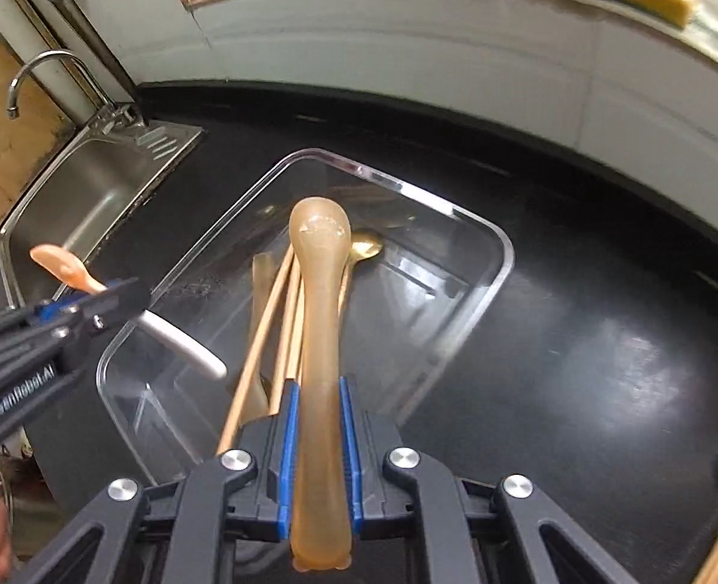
The offset in depth of pixel (282, 132) relative to pixel (525, 36) is 20.2 cm.
The offset in depth of pixel (169, 253) relative to pixel (588, 450) is 15.3 cm.
The offset in depth of pixel (482, 181) relative to pixel (530, 285) is 5.3 cm.
Measured from the camera, pixel (465, 417) is 21.9 cm away.
Pixel (282, 132) and pixel (588, 450) are 42.8 cm apart.
Measured point to point, pixel (482, 181) and pixel (525, 36) are 13.7 cm apart.
